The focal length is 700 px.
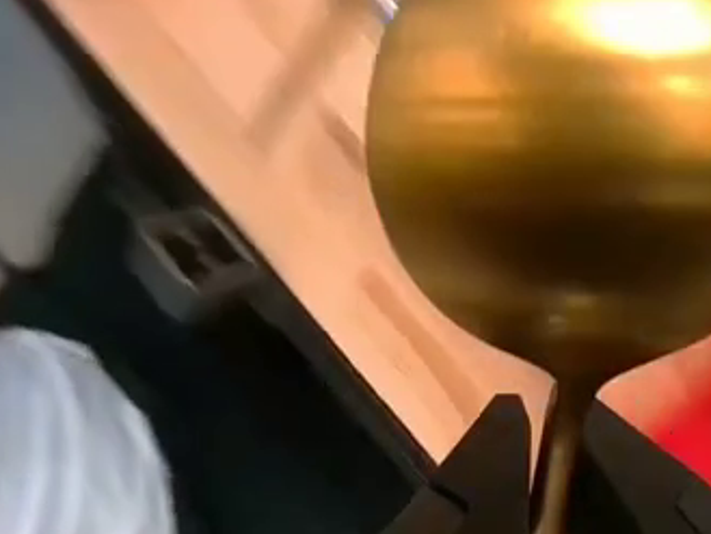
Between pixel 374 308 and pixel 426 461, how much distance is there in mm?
85

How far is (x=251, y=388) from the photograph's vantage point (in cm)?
42.8

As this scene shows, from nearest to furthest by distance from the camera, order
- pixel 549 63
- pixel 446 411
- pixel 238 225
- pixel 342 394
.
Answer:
1. pixel 549 63
2. pixel 446 411
3. pixel 342 394
4. pixel 238 225

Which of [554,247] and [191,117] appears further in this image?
[191,117]

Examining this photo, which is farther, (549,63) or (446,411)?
(446,411)

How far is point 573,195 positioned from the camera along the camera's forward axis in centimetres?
6.6

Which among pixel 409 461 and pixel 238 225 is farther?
pixel 238 225

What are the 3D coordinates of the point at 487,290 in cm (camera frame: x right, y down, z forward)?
(1.4, 0.3, 7.4)

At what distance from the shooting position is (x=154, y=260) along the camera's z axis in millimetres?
374

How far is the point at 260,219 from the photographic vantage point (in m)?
0.402

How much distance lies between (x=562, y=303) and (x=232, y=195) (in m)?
0.356

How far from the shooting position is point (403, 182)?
75 mm

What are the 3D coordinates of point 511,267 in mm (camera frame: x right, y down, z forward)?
(16, 0, 71)

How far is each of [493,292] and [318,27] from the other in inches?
11.94

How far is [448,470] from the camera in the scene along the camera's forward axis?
0.249 ft

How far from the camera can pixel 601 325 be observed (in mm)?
70

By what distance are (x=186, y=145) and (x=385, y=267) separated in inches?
5.84

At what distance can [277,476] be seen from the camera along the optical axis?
43.1 cm

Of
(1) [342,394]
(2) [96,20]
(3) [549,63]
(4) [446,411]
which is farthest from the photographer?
(2) [96,20]

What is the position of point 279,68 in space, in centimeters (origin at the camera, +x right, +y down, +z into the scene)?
(-3.6, -10.0, 37.2)

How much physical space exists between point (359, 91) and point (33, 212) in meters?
1.988

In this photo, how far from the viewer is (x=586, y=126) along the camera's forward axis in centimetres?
6.4

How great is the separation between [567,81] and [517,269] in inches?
0.75
